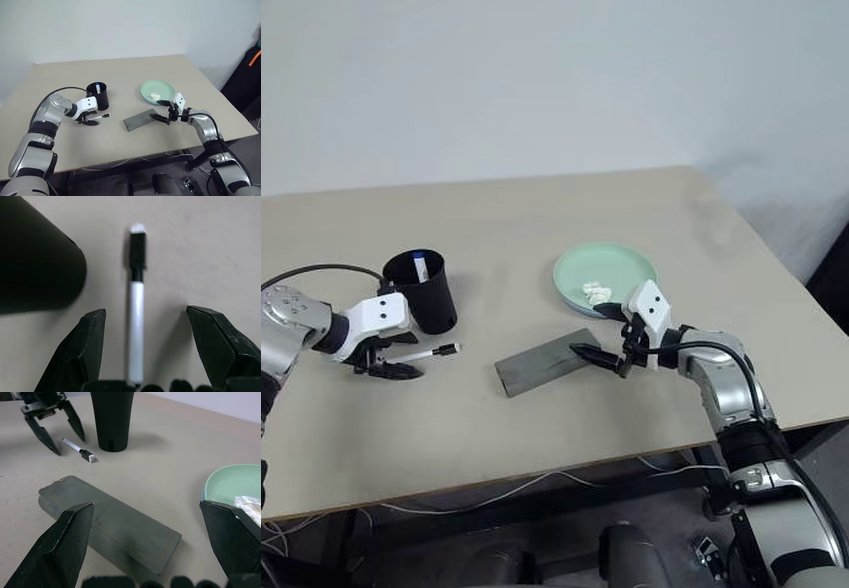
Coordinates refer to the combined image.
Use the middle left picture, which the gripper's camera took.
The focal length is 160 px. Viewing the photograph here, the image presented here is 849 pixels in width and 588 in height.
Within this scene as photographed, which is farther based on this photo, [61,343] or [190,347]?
[190,347]

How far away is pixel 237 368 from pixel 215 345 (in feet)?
0.04

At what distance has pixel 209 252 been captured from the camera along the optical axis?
0.11m

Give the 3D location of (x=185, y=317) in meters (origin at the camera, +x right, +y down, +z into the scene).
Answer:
(0.037, 0.016, 0.109)

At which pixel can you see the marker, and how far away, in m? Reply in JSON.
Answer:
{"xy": [136, 319], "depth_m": 0.110}

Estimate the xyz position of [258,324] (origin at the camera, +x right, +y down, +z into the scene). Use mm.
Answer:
(83, 19, 103)

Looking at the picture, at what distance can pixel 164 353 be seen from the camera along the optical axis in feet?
0.35

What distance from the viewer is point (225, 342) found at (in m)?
0.06

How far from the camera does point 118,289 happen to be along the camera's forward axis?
0.391ft

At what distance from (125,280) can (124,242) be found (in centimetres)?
2.9

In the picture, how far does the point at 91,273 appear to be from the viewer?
0.13 m

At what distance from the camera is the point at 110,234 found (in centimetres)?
12.4

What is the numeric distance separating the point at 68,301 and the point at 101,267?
37 mm

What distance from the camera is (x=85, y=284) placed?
0.417ft

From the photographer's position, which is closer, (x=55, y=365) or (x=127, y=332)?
(x=55, y=365)

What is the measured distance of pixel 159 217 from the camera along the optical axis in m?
0.12
